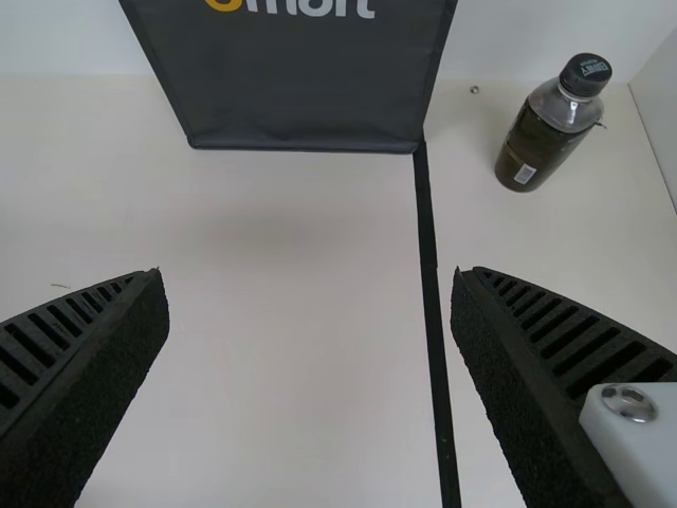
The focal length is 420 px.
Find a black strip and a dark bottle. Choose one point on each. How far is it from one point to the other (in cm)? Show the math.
Black strip: pixel (428, 265), depth ≈ 47.1 cm
Dark bottle: pixel (550, 125), depth ≈ 40.8 cm
Difference in the image plane ≈ 17.6 cm
Depth difference = 47.1 - 40.8 = 6.3 cm
Straight-line distance = sqrt(difference in the image plane^2 + depth difference^2) = sqrt(17.6^2 + 6.3^2) = 18.7 cm
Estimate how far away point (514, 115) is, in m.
0.567
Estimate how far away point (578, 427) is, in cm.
6.3
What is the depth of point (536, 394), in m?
0.070
